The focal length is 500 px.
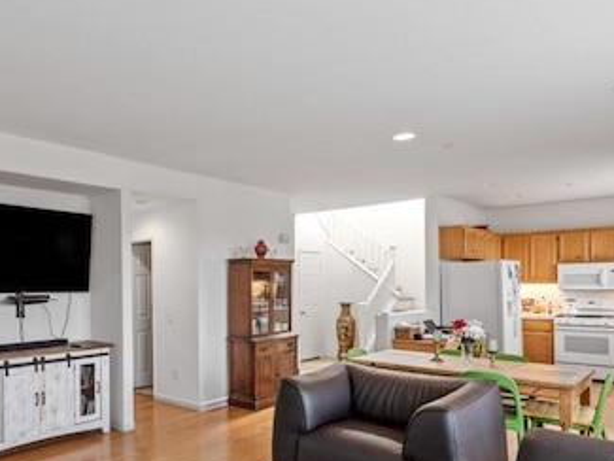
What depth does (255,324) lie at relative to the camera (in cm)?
548

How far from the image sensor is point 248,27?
7.52 ft

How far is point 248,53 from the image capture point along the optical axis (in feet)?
8.34

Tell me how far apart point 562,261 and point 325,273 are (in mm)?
3450

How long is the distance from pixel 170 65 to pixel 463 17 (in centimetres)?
134

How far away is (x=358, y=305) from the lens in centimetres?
885

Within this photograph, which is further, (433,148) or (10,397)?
(433,148)

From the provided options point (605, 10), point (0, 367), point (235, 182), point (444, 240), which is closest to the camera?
point (605, 10)

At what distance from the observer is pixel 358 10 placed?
7.43 feet

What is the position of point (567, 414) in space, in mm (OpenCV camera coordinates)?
(1642, 1238, 3630)

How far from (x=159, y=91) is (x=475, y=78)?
1765 mm

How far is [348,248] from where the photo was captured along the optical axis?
30.4 ft

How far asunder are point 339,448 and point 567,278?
5956 millimetres

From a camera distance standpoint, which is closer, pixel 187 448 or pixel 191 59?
pixel 191 59

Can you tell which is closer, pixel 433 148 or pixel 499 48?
pixel 499 48

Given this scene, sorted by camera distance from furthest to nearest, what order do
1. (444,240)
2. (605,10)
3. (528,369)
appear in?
1. (444,240)
2. (528,369)
3. (605,10)

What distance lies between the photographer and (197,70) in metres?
2.67

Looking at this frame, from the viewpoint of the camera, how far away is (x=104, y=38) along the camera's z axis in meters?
2.23

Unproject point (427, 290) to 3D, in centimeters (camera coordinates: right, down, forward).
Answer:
(154, 86, 734)

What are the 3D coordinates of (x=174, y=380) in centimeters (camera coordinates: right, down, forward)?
(-151, 170, 530)

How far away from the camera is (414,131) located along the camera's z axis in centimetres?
411

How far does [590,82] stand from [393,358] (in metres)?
2.42

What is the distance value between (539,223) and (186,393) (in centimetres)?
616
